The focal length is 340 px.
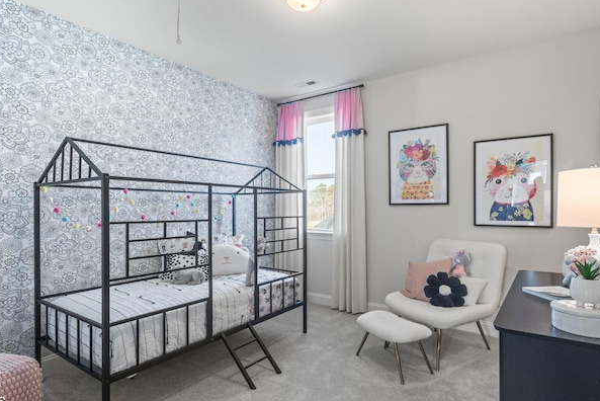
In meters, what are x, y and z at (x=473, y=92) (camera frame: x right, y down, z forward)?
(1.63, -1.01, 3.26)

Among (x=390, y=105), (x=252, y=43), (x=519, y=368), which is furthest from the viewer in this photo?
(x=390, y=105)

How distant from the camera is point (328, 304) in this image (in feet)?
13.5

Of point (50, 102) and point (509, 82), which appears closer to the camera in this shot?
point (50, 102)

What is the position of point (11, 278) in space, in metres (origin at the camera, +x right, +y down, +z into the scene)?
(-1.94, 0.53, 2.28)

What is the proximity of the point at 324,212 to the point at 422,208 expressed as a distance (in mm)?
1211

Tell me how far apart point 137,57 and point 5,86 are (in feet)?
3.39

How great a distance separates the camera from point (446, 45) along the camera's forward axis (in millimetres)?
3009

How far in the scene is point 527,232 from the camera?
3.01 meters

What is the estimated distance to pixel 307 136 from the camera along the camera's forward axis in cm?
440

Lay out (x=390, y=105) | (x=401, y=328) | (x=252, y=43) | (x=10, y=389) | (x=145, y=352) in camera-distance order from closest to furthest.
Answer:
(x=10, y=389), (x=145, y=352), (x=401, y=328), (x=252, y=43), (x=390, y=105)

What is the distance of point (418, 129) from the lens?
3549mm

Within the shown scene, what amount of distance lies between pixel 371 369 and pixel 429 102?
255cm

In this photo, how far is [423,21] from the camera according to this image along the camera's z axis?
2.62m

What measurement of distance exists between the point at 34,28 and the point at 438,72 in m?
3.39

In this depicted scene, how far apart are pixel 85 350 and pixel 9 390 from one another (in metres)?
0.40

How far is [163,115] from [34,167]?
1153 millimetres

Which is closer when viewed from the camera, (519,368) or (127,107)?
(519,368)

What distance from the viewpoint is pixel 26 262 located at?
2.35 metres

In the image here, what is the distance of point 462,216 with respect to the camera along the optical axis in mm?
3320

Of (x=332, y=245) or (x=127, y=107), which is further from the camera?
(x=332, y=245)

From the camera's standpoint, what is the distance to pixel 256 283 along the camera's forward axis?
2.72 m

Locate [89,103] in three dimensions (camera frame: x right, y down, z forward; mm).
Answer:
(-1650, -757, 2683)
